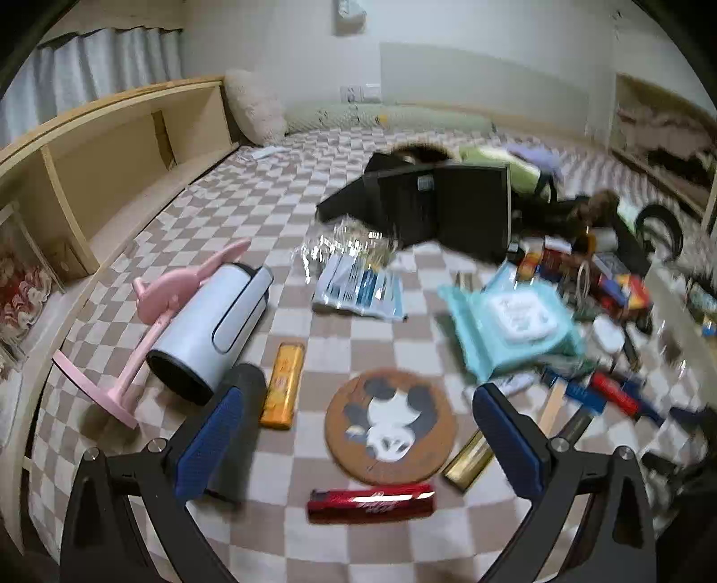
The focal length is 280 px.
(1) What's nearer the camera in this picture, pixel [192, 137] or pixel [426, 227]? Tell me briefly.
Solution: Pixel [426, 227].
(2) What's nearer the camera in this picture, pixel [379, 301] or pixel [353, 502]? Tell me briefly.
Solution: Pixel [353, 502].
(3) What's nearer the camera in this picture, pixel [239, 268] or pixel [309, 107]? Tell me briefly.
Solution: Pixel [239, 268].
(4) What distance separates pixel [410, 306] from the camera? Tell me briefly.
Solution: Somewhere near 286 millimetres.
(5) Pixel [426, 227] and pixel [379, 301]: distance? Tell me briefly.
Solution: Just about 149 millimetres.
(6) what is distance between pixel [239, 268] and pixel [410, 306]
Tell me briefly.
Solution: Estimated: 175 millimetres.
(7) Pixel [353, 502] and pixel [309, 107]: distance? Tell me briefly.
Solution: Roughly 1188 millimetres.
